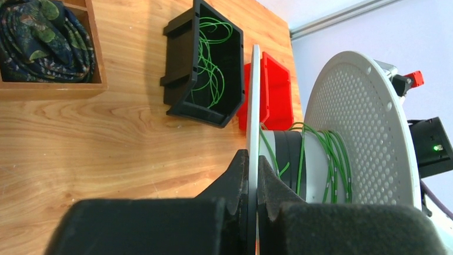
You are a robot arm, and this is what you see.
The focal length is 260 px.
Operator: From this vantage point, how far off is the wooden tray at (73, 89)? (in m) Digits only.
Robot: 0.254
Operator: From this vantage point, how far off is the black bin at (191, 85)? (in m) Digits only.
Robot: 0.353
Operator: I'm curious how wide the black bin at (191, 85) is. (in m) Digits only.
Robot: 0.130
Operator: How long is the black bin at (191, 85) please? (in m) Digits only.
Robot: 0.186
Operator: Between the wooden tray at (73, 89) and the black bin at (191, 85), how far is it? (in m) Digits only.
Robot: 0.139
